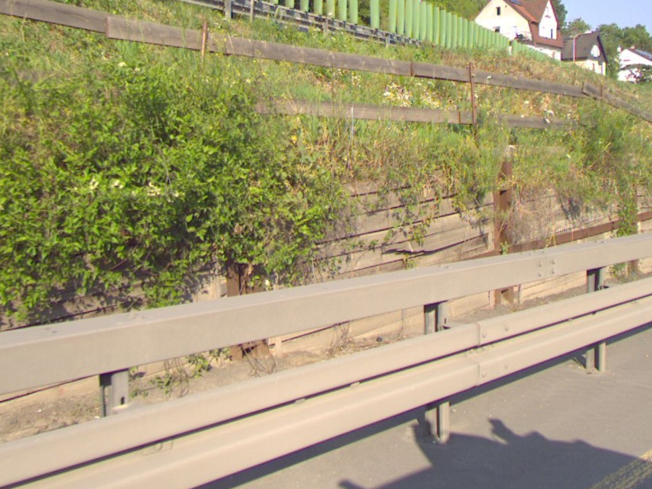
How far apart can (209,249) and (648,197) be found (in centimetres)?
816

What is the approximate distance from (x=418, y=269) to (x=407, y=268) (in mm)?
120

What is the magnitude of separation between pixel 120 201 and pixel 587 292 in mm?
6794

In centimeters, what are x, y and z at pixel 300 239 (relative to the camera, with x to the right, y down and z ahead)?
(-19, -4, 545)

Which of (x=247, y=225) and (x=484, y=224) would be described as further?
(x=484, y=224)

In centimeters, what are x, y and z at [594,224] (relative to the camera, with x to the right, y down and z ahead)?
(337, -26, 956)

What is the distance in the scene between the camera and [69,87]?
3.89 metres

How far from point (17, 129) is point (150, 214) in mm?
938

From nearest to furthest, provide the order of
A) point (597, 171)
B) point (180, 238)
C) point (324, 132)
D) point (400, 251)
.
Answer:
point (180, 238), point (324, 132), point (400, 251), point (597, 171)

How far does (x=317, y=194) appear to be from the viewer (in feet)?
18.3

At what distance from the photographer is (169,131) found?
4.53 m

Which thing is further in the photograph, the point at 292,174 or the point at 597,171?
the point at 597,171

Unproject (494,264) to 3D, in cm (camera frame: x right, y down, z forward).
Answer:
(177, 19, 795)

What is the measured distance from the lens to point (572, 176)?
9.11 metres

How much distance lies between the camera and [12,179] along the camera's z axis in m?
3.67

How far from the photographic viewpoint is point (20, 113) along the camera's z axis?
3.77 m

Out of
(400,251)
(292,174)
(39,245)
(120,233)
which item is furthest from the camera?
(400,251)

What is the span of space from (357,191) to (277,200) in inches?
45.8

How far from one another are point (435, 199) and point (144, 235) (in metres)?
3.56

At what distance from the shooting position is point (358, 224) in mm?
6192

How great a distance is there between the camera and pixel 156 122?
4.52 m

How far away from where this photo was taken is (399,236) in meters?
6.66

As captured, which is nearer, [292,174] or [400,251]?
[292,174]
